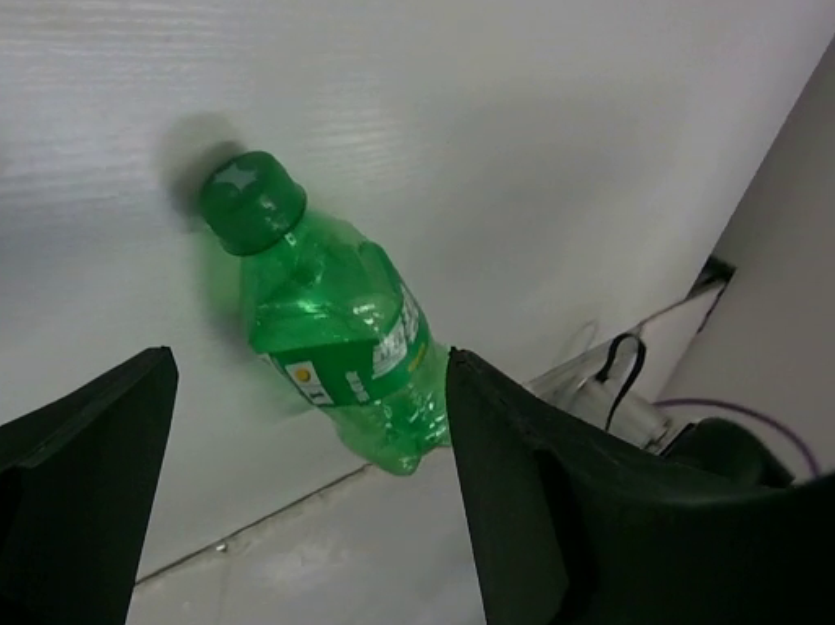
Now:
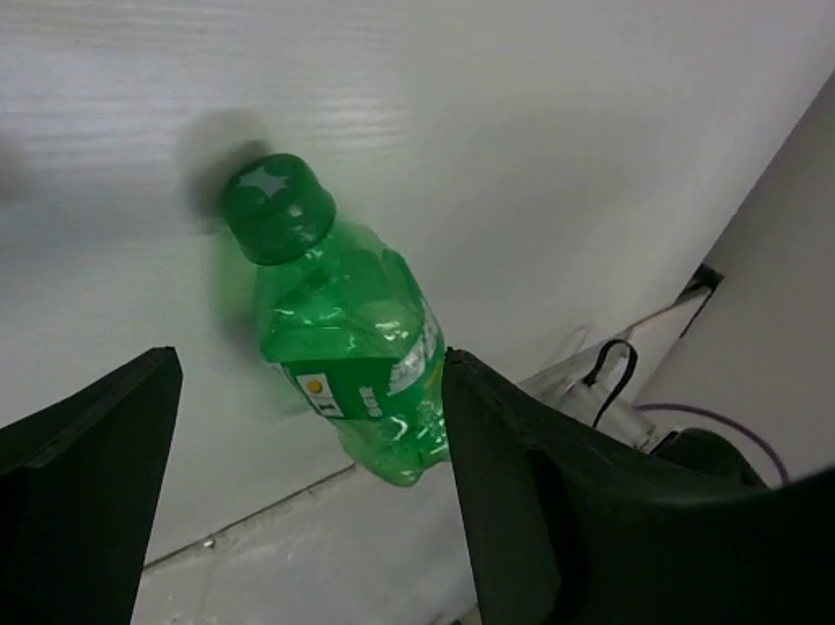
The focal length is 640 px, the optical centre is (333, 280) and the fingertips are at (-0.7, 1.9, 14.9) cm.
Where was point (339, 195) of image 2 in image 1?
[314, 191]
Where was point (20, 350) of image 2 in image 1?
[20, 349]
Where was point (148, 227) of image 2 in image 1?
[135, 226]
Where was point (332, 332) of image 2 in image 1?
[315, 320]
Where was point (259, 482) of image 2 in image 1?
[268, 485]
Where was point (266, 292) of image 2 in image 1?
[250, 286]
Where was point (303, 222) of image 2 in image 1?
[273, 212]
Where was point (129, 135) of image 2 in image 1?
[110, 136]
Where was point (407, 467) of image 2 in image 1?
[404, 454]
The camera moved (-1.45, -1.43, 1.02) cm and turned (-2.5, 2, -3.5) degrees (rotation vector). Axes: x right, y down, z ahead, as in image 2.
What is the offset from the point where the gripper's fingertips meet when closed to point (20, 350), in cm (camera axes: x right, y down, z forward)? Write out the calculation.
Match in image 1: (20, 349)
Lens distortion: small
With the camera's turn undone = (20, 349) rotated by (2.5, -2, 3.5) degrees = (-10, 302)
Parallax in y = 302 - 350 = -48 px
Pixels from centre = 302 - 280 = 22 px
Depth = (focal length * move down - pixels from centre * move ahead) / parallax = (640 * (-1.43) - 22 * 1.02) / (-48) = (-915.2 - 22.44) / (-48) = -937.64 / (-48) = 19.5 cm
Right of the camera = (x - centre x) * depth / focal length = (20 - 333) * 19.5 / 640 = -9.5 cm
Down from the camera = (y - centre y) * depth / focal length = (350 - 280) * 19.5 / 640 = 2.1 cm
Offset = (right, down, depth) - fingertips = (-9.5, 2.1, 19.5) - (-0.7, 1.9, 14.9) = (-8.8, 0.2, 4.6) cm
Between the fingers? no
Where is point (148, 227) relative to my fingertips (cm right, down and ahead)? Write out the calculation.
Match in image 1: (135, 226)
Lens distortion: small
With the camera's turn undone = (135, 226) rotated by (2.5, -2, 3.5) degrees = (114, 184)
Parallax in y = 184 - 227 = -43 px
Pixels from centre = 184 - 280 = -96 px
Depth = (focal length * move down - pixels from centre * move ahead) / parallax = (640 * (-1.43) - (-96) * 1.02) / (-43) = (-915.2 - (-97.92)) / (-43) = -817.28 / (-43) = 19.0 cm
Right of the camera = (x - centre x) * depth / focal length = (148 - 333) * 19.0 / 640 = -5.5 cm
Down from the camera = (y - centre y) * depth / focal length = (227 - 280) * 19.0 / 640 = -1.6 cm
Offset = (right, down, depth) - fingertips = (-5.5, -1.6, 19.0) - (-0.7, 1.9, 14.9) = (-4.8, -3.5, 4.1) cm
Between the fingers? no
